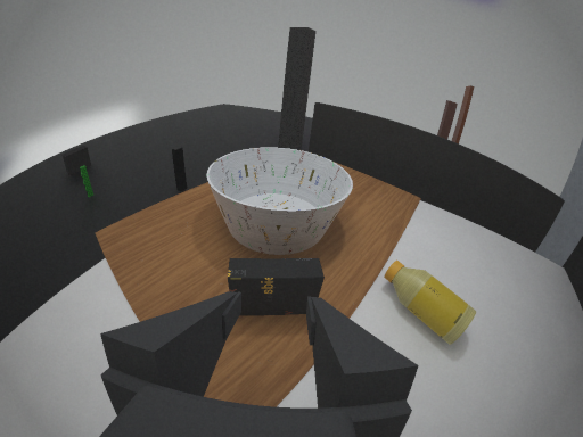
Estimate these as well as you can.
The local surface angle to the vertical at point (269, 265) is 90°.
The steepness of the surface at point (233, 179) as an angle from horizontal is 74°.
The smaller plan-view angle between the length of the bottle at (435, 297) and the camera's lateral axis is 54°.
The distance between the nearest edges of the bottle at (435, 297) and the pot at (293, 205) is 10.3cm.
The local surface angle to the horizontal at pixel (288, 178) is 74°.
